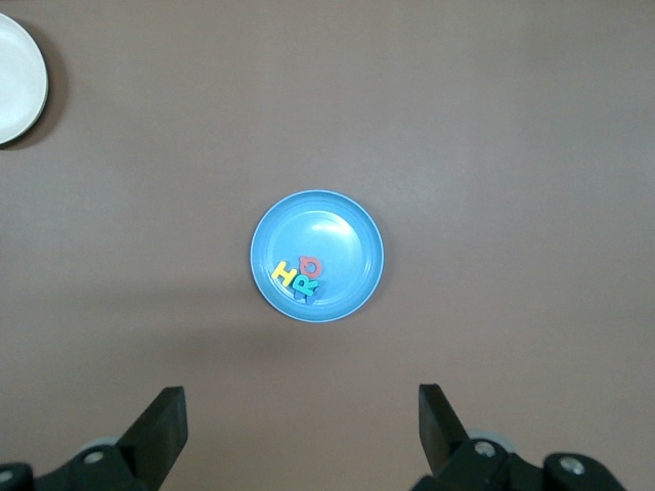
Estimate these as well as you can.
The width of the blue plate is 19.6 centimetres.
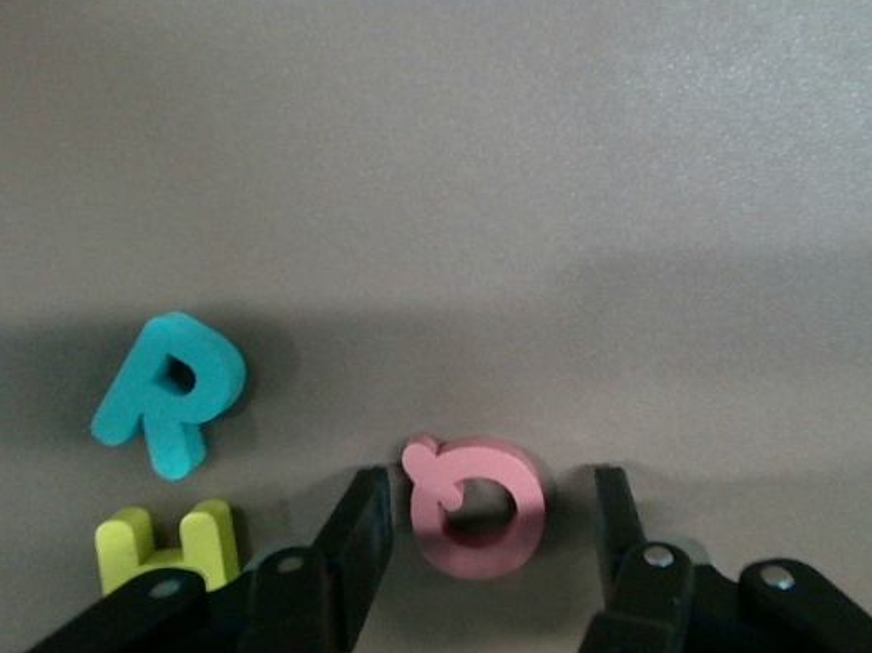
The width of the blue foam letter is 2.4 centimetres.
